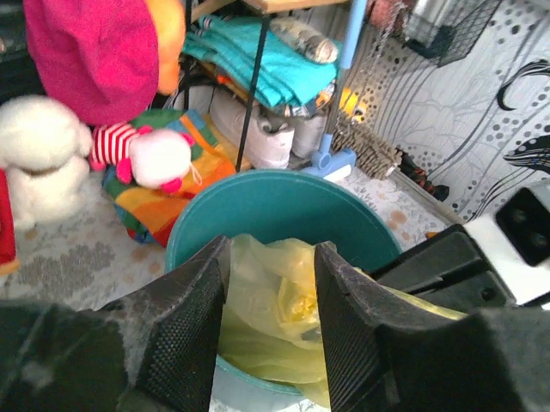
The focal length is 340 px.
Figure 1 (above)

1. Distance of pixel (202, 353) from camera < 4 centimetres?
No
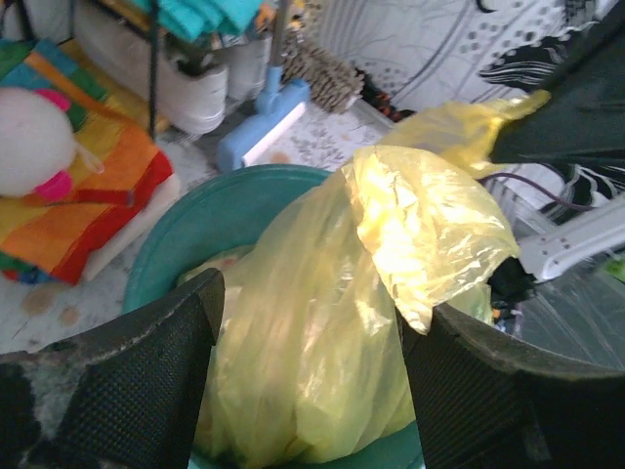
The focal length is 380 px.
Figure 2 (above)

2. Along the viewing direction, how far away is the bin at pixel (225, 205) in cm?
30.6 centimetres or so.
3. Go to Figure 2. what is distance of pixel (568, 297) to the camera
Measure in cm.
Depth: 77.3 centimetres.
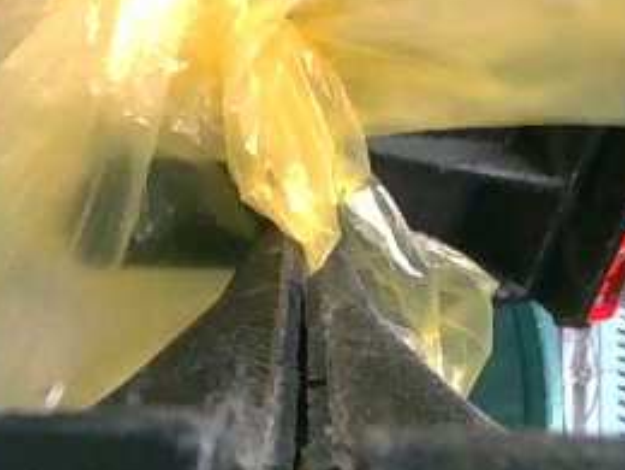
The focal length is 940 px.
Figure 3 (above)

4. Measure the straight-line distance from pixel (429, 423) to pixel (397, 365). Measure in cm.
They're about 1.5 centimetres apart.
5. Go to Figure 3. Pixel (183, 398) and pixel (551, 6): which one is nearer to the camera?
Pixel (183, 398) is closer.
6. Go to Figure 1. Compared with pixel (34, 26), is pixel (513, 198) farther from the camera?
No
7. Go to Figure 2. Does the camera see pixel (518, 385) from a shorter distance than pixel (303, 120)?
Yes
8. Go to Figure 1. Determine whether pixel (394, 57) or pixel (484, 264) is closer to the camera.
Pixel (484, 264) is closest.
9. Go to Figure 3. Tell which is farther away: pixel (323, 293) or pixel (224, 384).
pixel (323, 293)
